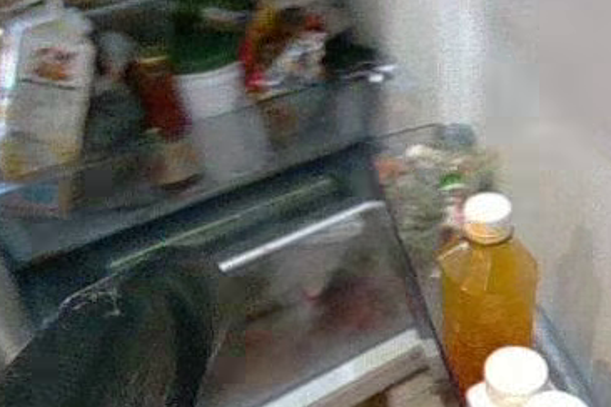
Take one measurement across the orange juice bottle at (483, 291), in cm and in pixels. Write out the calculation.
True size ≈ 6.4 cm
Endpoints: (441, 294), (536, 289)
Size in the image = √((536 - 441)² + (294 - 289)²) = 95 px
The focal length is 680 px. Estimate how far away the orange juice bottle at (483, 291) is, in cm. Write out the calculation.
Depth = focal length · true size / size in the image = 680 · 6.4 / 95 = 45.8 cm
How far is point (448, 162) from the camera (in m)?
0.64
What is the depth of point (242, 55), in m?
0.76
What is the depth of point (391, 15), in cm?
74.9
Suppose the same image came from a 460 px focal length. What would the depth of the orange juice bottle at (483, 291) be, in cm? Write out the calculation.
Depth = focal length · true size / size in the image = 460 · 6.4 / 95 = 31.0 cm
